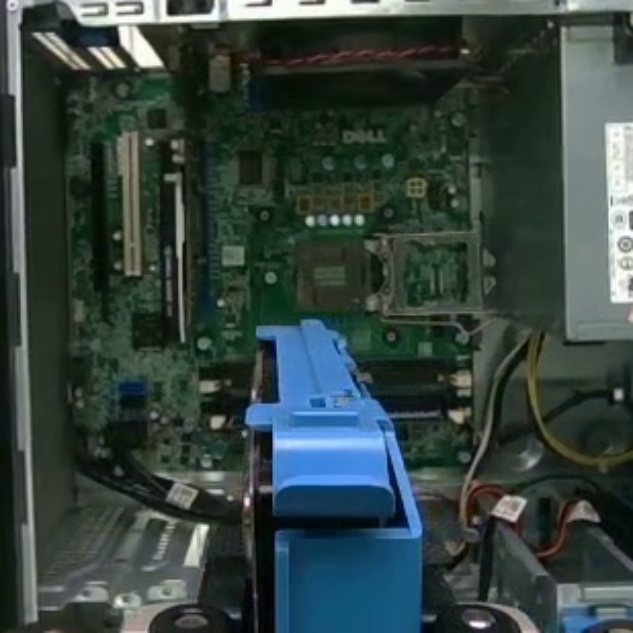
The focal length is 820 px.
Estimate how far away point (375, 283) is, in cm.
49.0
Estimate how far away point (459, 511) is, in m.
0.492
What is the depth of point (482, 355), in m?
0.497
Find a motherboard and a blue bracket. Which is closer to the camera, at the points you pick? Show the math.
Motherboard: at (242, 197), depth ≈ 49.2 cm
Blue bracket: at (347, 570), depth ≈ 11.8 cm
Depths: 11.8 < 49.2
Answer: blue bracket
